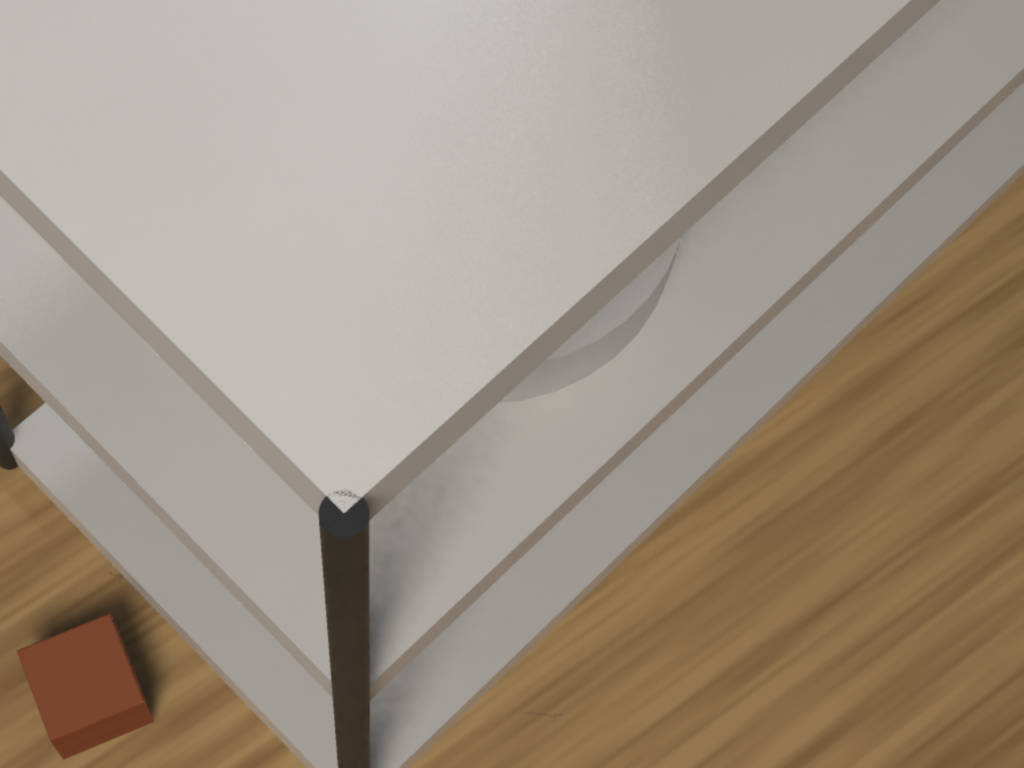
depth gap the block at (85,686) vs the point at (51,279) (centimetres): 9.8
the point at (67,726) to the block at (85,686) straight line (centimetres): 1.3
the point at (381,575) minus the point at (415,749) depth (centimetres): -13.3
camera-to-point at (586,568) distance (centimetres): 66.2
